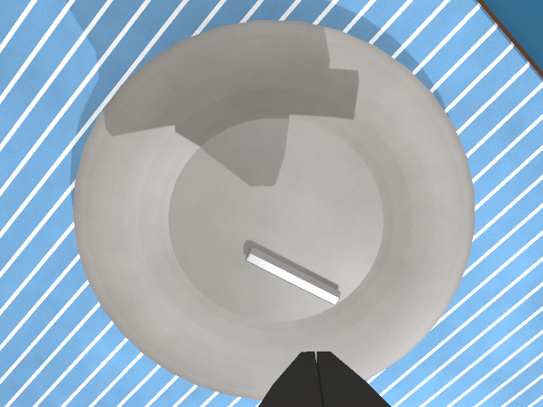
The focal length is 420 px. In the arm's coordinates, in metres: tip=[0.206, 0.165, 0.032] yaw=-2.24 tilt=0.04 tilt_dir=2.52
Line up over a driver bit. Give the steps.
Driver bit: pixel (292, 276)
Where the gripper would land: (305, 274)
Offset right in the image ≈ -0.008 m
Offset up in the image ≈ 0.000 m
Image right, in the arm's axes = (cos(yaw), sin(yaw)) = (cos(-2.24), sin(-2.24)) = (-0.620, -0.784)
Image up, in the arm's axes = (-sin(yaw), cos(yaw)) = (0.784, -0.620)
Move = offset right × image right + offset up × image up = -0.008 × (-0.620, -0.784) + 0.000 × (0.784, -0.620) = (0.005, 0.006) m
Goal = tip + move = (0.206, 0.165) + (0.005, 0.006) = (0.211, 0.171) m
Distance to move = √(0.005² + 0.006²) = 0.008 m
Lined up before the move (within 0.02 m)? 0.008 < 0.02, so yes
